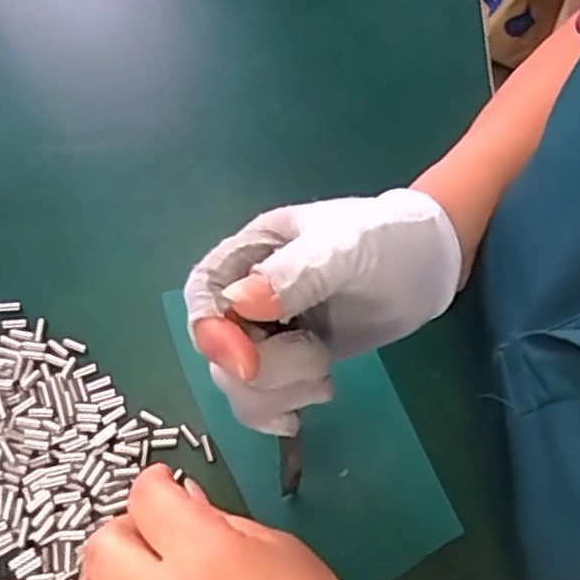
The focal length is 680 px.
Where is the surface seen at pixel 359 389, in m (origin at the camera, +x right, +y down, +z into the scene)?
(0.036, 0.052, 0.373)

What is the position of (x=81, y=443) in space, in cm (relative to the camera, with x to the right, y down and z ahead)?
(-10.8, 7.8, 35.1)

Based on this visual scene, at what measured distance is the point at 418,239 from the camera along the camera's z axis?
29.3 cm

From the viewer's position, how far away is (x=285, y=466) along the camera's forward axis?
0.357m

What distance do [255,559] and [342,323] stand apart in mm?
104

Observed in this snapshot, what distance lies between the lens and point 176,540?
0.276 metres

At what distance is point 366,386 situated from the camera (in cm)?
37.4

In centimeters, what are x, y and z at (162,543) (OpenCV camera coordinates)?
(-5.2, 10.1, 27.9)

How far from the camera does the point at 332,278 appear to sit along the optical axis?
26.5cm

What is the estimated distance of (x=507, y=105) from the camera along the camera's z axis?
380 mm

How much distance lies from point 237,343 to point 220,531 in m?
0.076

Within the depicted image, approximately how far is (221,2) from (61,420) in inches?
11.85

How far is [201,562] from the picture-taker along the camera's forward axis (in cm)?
26.6

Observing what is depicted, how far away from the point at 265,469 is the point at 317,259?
14.6cm

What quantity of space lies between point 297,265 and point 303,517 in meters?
0.151

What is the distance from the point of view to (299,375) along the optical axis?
0.278 meters

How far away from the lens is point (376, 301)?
0.299 meters

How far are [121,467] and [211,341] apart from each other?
0.123m
